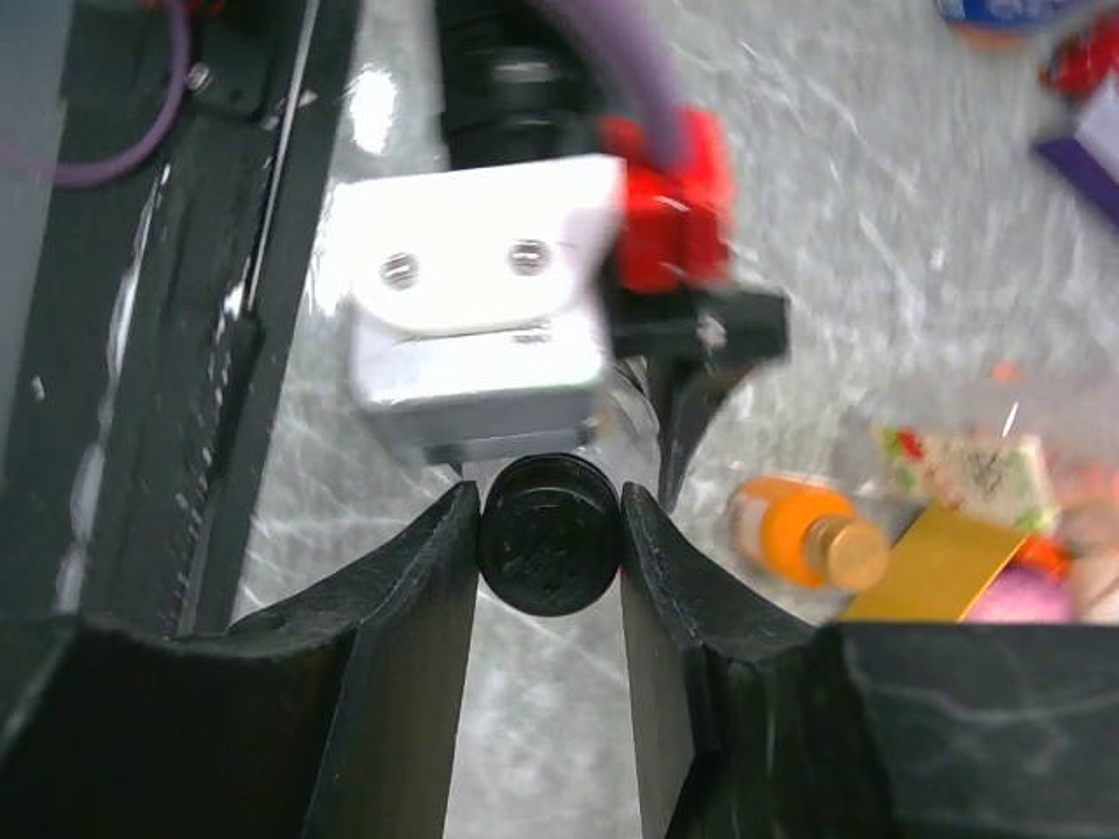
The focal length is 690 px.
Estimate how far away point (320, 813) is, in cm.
6.5
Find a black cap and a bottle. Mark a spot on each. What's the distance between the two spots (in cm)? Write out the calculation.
Black cap: at (549, 542), depth ≈ 13.4 cm
Bottle: at (798, 528), depth ≈ 40.2 cm
Offset across the image ≈ 14.3 cm
Depth offset = 40.2 - 13.4 = 26.8 cm
Distance = √(offset across the image² + depth offset²) = √(14.3² + 26.8²) = 30.4 cm
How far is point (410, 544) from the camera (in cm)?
10.6
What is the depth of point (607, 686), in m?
0.479
